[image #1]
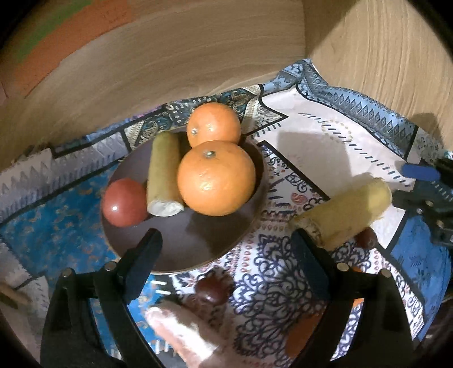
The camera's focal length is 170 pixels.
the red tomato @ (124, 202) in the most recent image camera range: 13.7 centimetres
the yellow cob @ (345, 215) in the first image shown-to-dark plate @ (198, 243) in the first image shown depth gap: 4.1 centimetres
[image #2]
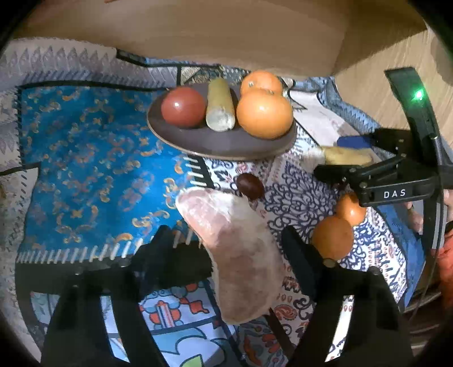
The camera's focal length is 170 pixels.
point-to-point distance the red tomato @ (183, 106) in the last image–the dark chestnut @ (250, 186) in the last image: 10.6 centimetres
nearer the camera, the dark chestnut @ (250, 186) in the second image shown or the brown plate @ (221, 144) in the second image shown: the dark chestnut
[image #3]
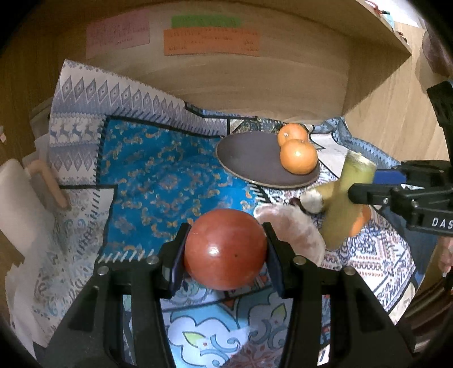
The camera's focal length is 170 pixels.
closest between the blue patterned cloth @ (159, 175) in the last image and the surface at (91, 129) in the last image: the surface at (91, 129) in the last image
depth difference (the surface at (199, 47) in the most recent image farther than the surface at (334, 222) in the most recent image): 12.1 centimetres
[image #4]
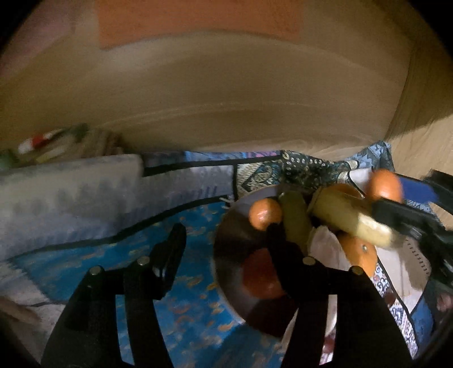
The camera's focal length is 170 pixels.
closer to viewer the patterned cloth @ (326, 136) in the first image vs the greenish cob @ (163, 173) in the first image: the greenish cob
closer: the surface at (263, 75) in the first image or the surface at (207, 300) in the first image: the surface at (207, 300) in the first image
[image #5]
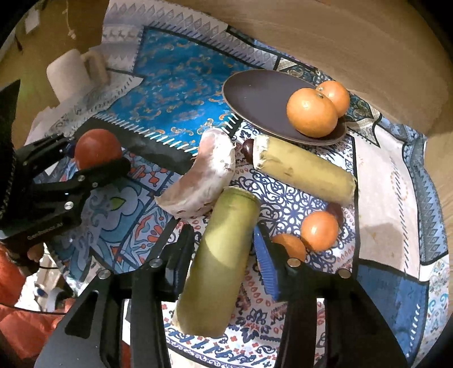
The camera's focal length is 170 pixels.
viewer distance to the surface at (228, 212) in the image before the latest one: 19.5 centimetres
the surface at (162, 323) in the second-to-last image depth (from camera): 11.7 centimetres
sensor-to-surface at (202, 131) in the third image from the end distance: 35.0 centimetres
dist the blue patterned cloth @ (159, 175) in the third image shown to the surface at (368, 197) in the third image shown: 28.4 centimetres
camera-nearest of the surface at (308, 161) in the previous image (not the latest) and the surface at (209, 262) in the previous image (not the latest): the surface at (209, 262) in the previous image (not the latest)
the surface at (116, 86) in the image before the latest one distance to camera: 12.7 centimetres
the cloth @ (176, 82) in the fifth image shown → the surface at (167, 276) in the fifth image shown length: 29.7 centimetres
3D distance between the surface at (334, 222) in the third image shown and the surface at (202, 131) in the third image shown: 29.6 centimetres
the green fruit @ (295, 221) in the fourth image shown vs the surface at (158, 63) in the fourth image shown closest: the surface at (158, 63) in the fourth image shown
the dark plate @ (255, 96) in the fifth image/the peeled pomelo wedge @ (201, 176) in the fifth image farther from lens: the dark plate
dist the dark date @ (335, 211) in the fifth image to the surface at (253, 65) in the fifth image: 30.9 centimetres
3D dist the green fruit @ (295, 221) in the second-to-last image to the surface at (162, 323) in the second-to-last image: 17.2 centimetres
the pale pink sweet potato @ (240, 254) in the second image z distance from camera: 11.1 centimetres
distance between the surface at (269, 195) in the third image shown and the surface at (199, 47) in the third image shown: 32.2 centimetres
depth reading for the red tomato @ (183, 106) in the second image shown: 16.5 centimetres
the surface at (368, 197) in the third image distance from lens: 11.0 centimetres
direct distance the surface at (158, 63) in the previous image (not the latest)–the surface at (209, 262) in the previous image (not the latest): 20.7 centimetres
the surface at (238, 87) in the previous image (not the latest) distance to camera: 16.6 centimetres
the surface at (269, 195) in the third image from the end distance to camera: 25.2 centimetres
